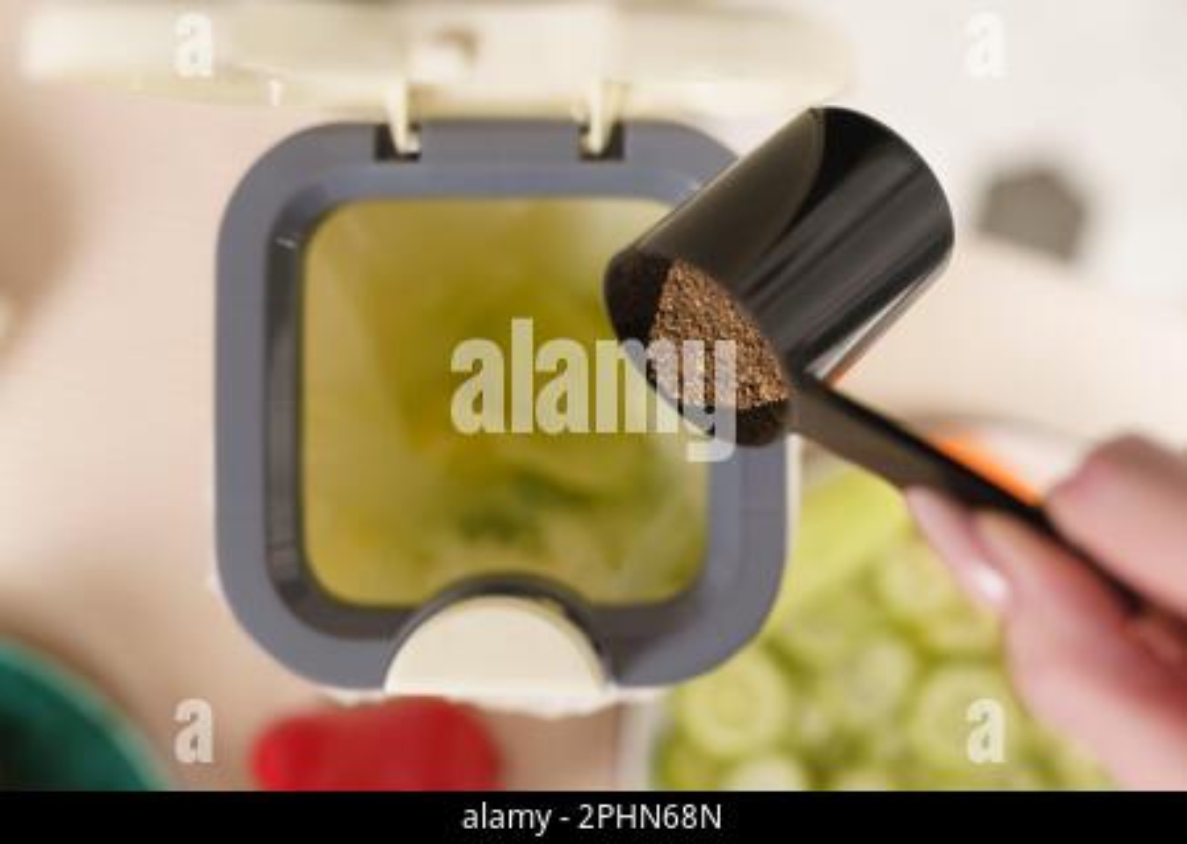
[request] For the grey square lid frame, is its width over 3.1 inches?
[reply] Yes.
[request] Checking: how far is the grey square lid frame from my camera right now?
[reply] 23.3 inches.
